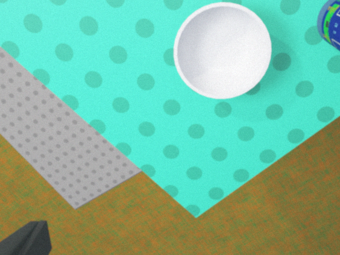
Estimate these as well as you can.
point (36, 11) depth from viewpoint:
34.5 cm
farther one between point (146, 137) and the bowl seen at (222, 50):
Point (146, 137)
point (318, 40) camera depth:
33.2 cm
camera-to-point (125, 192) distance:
124.6 cm
